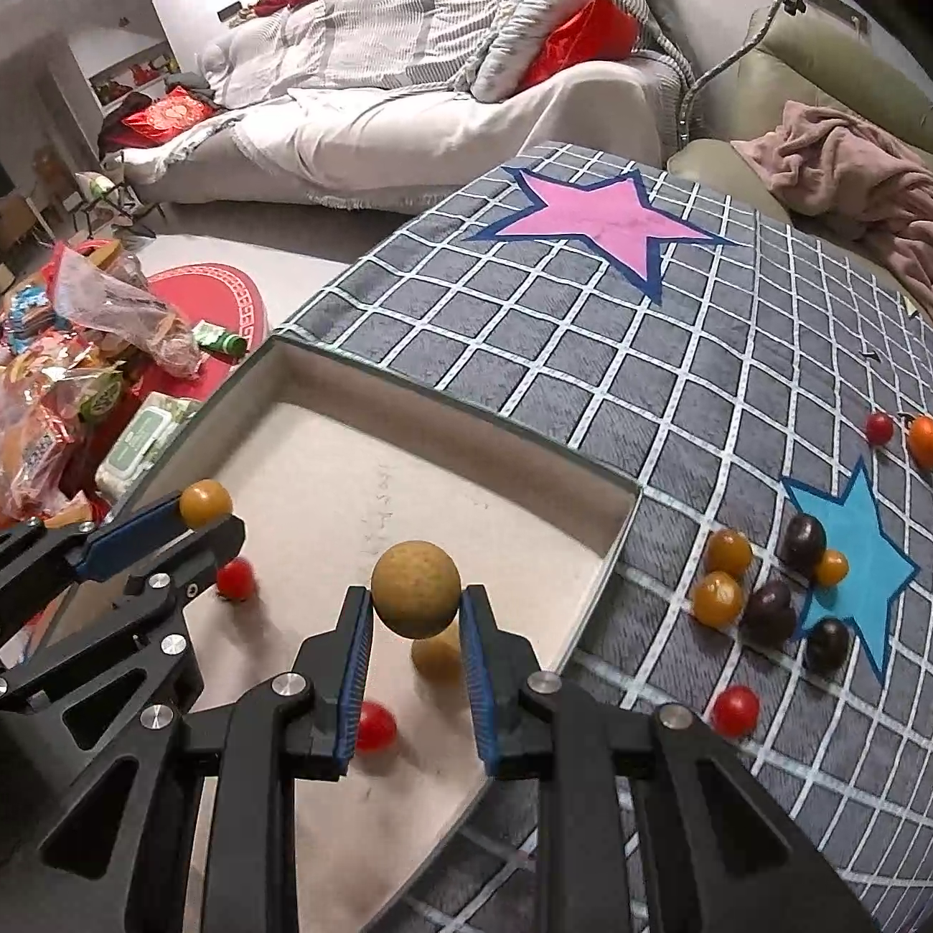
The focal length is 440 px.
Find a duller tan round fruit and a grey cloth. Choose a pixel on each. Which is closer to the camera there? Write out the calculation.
Duller tan round fruit: pixel (414, 575), depth ≈ 11.2 cm
Grey cloth: pixel (720, 390), depth ≈ 20.5 cm
Comparison: 11.2 < 20.5
Answer: duller tan round fruit
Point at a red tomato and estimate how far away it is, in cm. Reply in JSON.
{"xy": [378, 723], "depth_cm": 14.4}
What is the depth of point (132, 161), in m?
1.41
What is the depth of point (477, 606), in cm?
10.5
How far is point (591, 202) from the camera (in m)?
0.31
